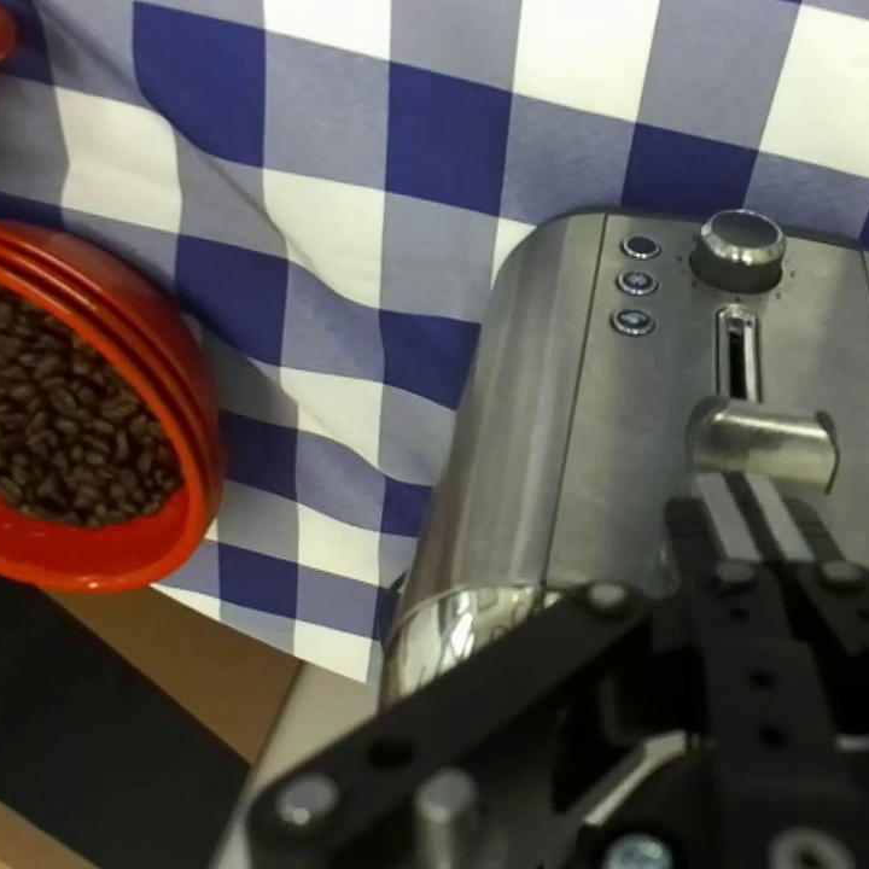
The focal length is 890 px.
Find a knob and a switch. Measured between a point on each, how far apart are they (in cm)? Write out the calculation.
Knob: pixel (742, 245), depth ≈ 25.1 cm
Switch: pixel (767, 444), depth ≈ 17.9 cm
Offset in the image plane ≈ 5.7 cm
Depth offset = 25.1 − 17.9 = 7.2 cm
Straight-line distance = √(offset in the image plane² + depth offset²) = √(5.7² + 7.2²) = 9.2 cm
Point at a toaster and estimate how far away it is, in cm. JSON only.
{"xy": [640, 448], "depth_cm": 20.9}
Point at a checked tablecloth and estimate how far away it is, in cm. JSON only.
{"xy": [845, 91], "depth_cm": 27.1}
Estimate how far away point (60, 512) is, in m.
0.373
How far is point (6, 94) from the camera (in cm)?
30.8
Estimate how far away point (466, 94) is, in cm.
28.8
